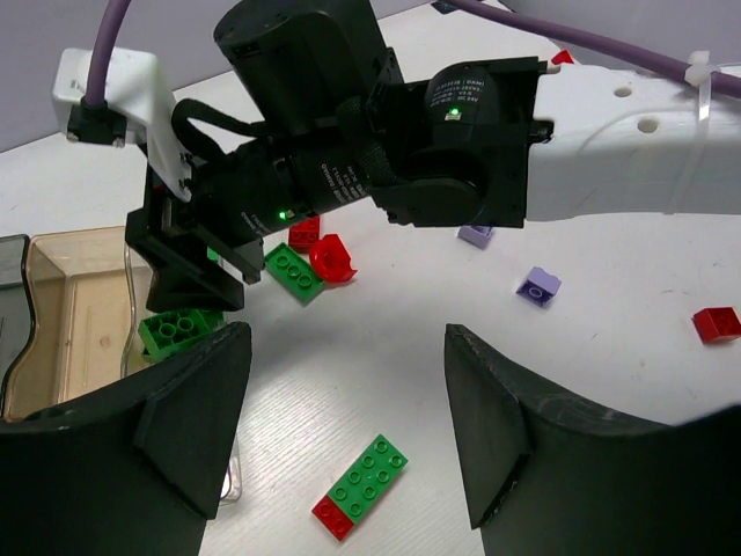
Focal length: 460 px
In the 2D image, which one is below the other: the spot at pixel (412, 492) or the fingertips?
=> In the 2D image, the spot at pixel (412, 492) is below the fingertips.
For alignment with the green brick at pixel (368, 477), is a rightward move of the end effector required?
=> yes
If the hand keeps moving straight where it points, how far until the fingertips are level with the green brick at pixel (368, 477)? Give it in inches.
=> Around 1.0 in forward.
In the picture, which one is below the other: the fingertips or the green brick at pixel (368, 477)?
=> In the picture, the green brick at pixel (368, 477) is below the fingertips.
